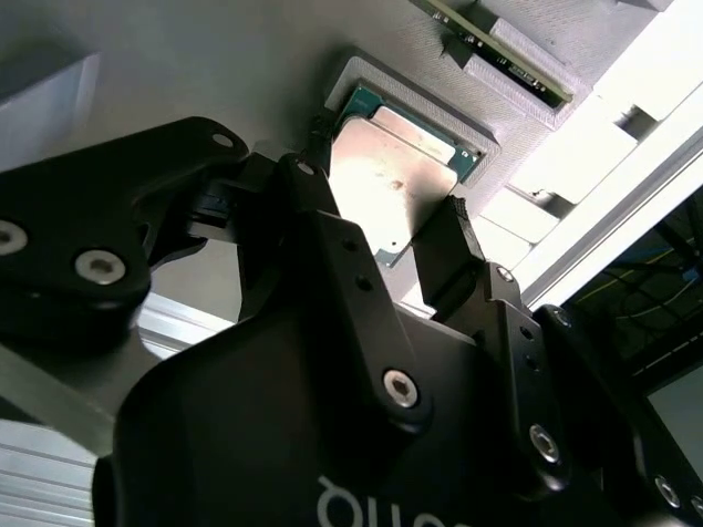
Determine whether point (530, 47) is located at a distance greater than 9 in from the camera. No
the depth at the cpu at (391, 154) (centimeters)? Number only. 14.3
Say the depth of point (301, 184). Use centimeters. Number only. 10.6
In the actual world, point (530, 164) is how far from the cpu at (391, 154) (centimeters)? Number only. 6.2
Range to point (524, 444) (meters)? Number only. 0.072
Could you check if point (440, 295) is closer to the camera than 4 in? No
